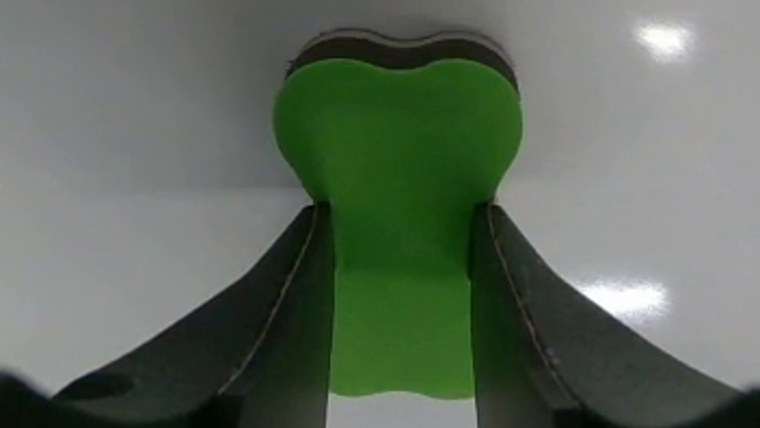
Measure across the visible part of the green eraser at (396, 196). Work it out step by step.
True size: about 6.7 cm
Edges: (392, 389), (400, 39)
Size in pixels = sqrt((400 - 392)^2 + (389 - 39)^2) = 350 px
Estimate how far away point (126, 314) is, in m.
0.181
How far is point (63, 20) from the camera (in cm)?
15.0
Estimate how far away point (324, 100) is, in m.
0.141
